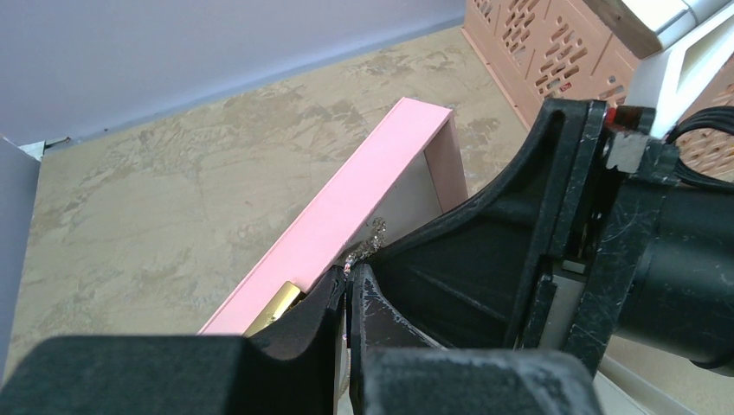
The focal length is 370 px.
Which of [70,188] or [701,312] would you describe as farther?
[70,188]

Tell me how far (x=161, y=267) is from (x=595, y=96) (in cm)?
47.1

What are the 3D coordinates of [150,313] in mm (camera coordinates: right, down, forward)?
(-238, 110, 395)

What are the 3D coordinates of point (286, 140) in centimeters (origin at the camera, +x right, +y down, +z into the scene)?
(-11.0, -9.1, 48.0)

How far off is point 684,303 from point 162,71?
0.588 meters

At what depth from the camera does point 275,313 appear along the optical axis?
121 mm

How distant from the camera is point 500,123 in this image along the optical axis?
452 millimetres

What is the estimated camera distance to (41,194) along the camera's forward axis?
1.610ft

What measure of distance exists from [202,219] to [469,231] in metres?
0.384

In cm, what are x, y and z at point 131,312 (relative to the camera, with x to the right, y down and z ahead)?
(-26.0, 11.0, 39.8)

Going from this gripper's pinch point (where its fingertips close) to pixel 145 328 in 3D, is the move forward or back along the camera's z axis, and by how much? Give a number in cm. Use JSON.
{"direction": "forward", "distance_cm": 23.9}

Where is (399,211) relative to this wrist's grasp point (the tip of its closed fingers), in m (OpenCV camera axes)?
(0.021, -0.025, 0.042)

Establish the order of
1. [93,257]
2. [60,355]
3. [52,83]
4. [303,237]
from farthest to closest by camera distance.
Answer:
[52,83], [93,257], [303,237], [60,355]

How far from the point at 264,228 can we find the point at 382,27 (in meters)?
0.342

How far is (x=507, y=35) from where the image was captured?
0.425 m

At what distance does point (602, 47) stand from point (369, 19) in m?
0.331

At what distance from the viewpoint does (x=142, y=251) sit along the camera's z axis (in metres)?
0.431

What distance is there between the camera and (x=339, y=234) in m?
0.136

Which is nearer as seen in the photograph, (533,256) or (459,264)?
(533,256)

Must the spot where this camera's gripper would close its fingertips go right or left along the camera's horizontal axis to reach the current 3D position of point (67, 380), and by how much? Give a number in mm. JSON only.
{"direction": "left", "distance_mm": 18}

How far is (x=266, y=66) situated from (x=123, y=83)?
192mm

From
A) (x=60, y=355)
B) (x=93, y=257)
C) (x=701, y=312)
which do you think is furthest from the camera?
(x=93, y=257)

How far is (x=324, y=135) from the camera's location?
0.477 metres

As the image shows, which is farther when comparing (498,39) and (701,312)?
(498,39)

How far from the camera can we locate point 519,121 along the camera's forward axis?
1.473ft

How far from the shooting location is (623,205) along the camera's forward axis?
9.6cm

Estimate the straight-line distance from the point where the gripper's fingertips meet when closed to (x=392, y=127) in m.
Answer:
0.064
